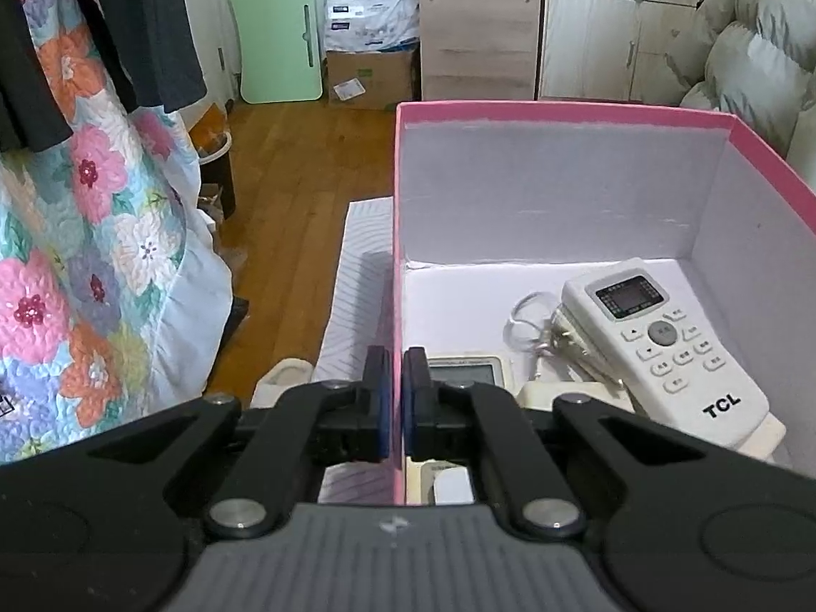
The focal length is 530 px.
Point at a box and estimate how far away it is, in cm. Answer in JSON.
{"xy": [362, 78], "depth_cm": 213.0}
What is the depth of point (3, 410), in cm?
54.2
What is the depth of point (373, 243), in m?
0.345
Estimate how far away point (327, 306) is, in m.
1.317
